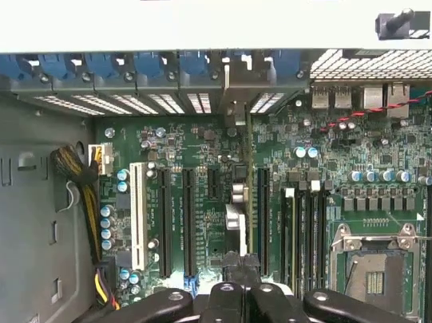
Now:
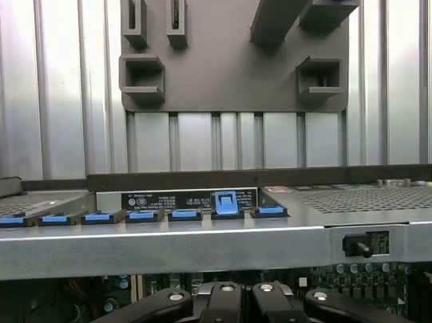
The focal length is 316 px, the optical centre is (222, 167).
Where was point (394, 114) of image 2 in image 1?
hidden
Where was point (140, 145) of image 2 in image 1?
hidden
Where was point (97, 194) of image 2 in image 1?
hidden
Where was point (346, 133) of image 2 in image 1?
hidden
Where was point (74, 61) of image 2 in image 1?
out of view
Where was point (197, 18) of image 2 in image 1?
out of view
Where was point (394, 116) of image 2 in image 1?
hidden
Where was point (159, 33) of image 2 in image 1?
out of view
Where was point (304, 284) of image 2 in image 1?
[317, 187]
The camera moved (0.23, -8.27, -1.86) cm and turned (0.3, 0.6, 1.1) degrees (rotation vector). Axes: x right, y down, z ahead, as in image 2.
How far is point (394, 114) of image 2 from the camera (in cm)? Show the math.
Same point in image 1: hidden, so can't triangulate
Estimated depth ≈ 29.8 cm
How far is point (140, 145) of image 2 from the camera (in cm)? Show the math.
Same point in image 1: hidden, so can't triangulate
Estimated depth ≈ 29.3 cm
